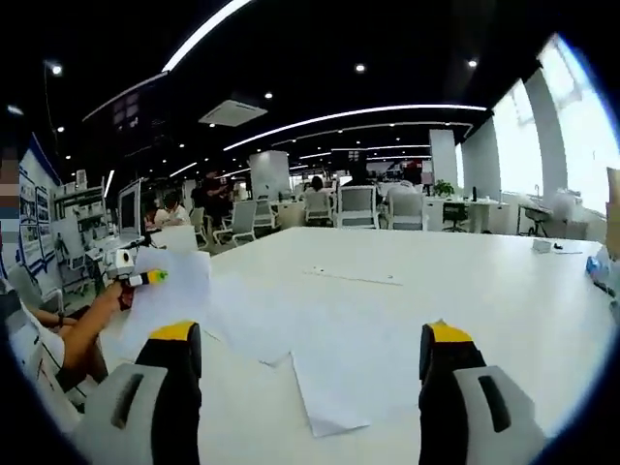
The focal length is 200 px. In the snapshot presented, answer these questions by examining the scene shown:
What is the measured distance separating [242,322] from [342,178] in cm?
305.7

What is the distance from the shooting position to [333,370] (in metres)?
0.234

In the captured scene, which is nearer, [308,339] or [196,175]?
[308,339]

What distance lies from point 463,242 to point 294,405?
850 mm

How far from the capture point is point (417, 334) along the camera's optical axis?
0.903 ft

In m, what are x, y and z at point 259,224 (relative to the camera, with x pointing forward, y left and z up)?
(3.593, 0.918, 0.198)

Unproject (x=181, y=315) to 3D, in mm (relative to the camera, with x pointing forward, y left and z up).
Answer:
(366, 288, -180)

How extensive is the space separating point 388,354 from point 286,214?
3681 millimetres

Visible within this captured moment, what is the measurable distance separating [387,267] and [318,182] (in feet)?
12.098

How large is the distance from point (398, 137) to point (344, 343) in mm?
6209

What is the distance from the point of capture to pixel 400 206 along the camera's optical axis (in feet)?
7.475

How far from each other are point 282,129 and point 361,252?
15.201 ft

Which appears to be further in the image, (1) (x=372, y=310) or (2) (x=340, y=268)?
(2) (x=340, y=268)

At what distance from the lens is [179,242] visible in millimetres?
1929

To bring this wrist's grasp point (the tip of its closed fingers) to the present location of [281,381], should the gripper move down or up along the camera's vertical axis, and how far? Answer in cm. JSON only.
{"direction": "down", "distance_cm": 14.1}

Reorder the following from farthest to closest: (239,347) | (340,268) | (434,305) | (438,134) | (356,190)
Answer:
1. (438,134)
2. (356,190)
3. (340,268)
4. (434,305)
5. (239,347)

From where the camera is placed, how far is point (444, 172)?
453.5 cm

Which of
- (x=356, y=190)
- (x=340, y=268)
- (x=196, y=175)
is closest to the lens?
(x=340, y=268)

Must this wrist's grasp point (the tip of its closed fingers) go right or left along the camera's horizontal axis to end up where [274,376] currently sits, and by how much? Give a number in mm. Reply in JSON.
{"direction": "left", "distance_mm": 60}

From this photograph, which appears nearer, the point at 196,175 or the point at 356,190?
the point at 356,190

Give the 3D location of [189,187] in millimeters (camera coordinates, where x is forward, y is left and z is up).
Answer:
(5248, 3630, 1438)

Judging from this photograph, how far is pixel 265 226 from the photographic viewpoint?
11.832 feet

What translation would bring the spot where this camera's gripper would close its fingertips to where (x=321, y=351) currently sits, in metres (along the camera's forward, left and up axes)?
(0.150, -0.006, -0.123)

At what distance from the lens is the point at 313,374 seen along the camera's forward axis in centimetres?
23.1

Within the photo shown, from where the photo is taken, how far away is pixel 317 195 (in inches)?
153.18

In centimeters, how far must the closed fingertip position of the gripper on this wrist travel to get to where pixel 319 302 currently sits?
31.0

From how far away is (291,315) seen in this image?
15.11 inches
